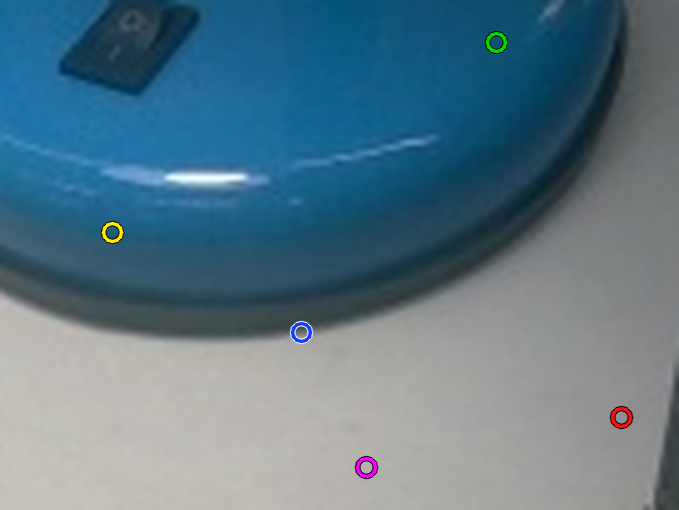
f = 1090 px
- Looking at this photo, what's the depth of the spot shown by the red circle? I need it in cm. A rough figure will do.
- 17 centimetres
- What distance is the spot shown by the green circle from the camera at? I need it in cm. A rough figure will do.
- 18 centimetres
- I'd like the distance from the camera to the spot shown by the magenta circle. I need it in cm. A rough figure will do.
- 16 centimetres
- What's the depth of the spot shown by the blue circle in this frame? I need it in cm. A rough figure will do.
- 17 centimetres
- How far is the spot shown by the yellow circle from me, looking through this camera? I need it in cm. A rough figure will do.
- 17 centimetres
